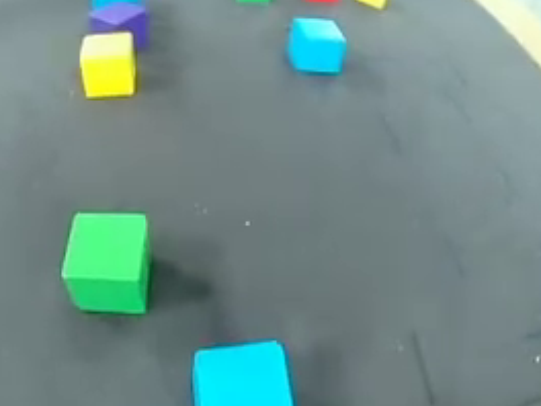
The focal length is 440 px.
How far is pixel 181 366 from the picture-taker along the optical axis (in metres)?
0.16

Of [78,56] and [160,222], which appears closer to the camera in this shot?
[160,222]

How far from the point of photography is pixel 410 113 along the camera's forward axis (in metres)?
0.29

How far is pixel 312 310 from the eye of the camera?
184mm

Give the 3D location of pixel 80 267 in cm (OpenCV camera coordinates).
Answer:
(-6.8, 2.2, 14.5)

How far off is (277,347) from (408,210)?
128 mm

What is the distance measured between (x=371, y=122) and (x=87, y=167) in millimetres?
177

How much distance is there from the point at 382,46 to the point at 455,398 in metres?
0.28

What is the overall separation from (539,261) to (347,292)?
141 mm

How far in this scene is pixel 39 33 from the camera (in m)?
0.30

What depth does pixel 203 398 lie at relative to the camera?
12.3 cm

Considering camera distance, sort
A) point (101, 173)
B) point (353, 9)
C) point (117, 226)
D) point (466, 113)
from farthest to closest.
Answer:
point (353, 9)
point (466, 113)
point (101, 173)
point (117, 226)

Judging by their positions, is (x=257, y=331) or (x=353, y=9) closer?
(x=257, y=331)

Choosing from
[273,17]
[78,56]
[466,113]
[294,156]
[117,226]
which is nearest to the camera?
[117,226]

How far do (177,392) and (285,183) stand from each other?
12.1 cm

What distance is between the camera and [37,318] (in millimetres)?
159

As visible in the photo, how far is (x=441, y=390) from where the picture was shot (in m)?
0.17

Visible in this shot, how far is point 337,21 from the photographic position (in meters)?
0.37

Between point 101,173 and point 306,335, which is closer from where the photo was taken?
point 306,335

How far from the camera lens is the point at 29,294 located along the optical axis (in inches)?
6.47

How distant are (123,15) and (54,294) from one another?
19.9cm

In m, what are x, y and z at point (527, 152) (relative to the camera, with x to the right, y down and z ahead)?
(0.207, -0.048, 0.302)

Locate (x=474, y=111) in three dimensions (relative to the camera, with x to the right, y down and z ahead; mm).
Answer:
(165, -78, 317)
